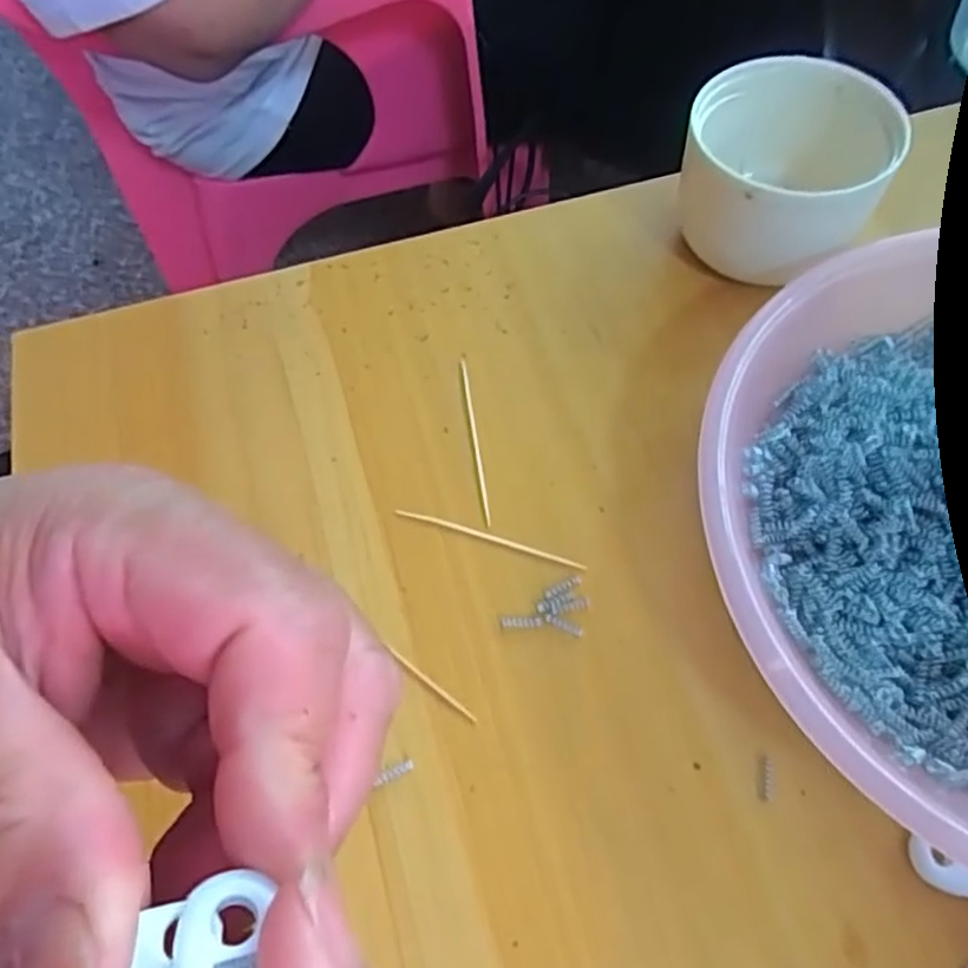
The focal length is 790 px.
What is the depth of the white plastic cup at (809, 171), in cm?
27.4
